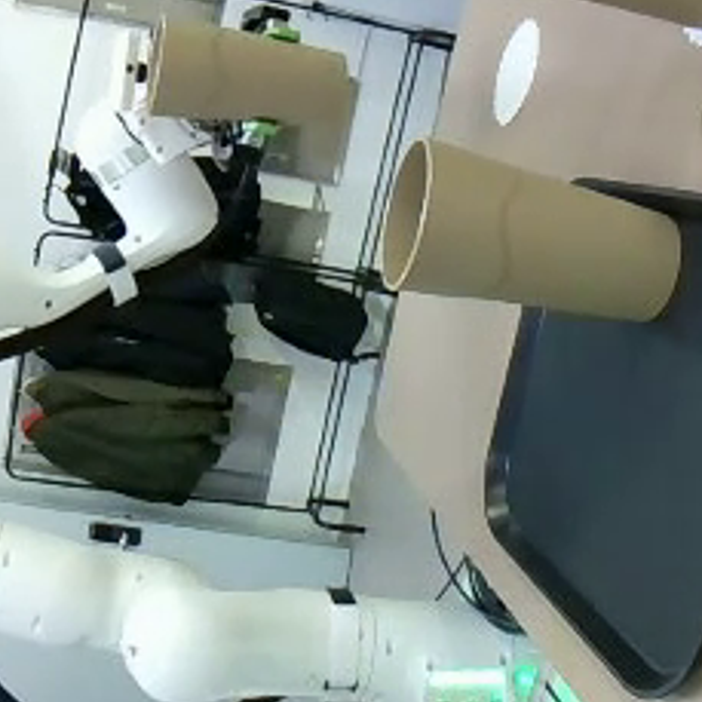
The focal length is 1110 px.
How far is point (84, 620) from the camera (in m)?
1.017
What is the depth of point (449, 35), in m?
4.119
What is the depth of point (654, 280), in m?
0.614
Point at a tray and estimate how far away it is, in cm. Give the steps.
Location: (629, 467)
Opposite edges: (586, 637), (699, 197)
Apparent span = √((699 - 586)² + (637 - 197)²) = 454 px
True span ≈ 26.3 cm
Depth = focal length · true span / apparent span = 1110 · 26.3 / 454 = 64.3 cm
